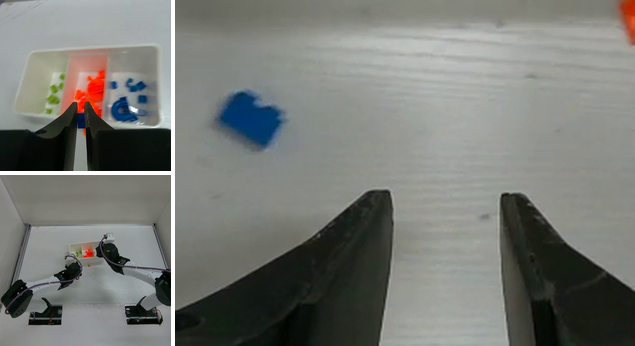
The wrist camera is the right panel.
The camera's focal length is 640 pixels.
Q1. Let me know the depth of the loose blue brick at <250, 118>.
A1. 18.3 centimeters.

Q2. Depth-wise, the surface at <410, 253> or the surface at <255, 292>: which comes first?
A2. The surface at <255, 292>.

Q3. Distance between the surface at <480, 114> and the loose blue brick at <250, 118> please
A3. 7.0 centimeters.

Q4. Tell me how far into the scene the surface at <545, 274> sits, measured from the camera.
A4. 9.4 centimeters.

Q5. How far does the surface at <355, 342> sit from the surface at <534, 38>?
A5. 13.0 centimeters.

Q6. More than 32 centimeters between the camera and the surface at <534, 38>?
A6. No.

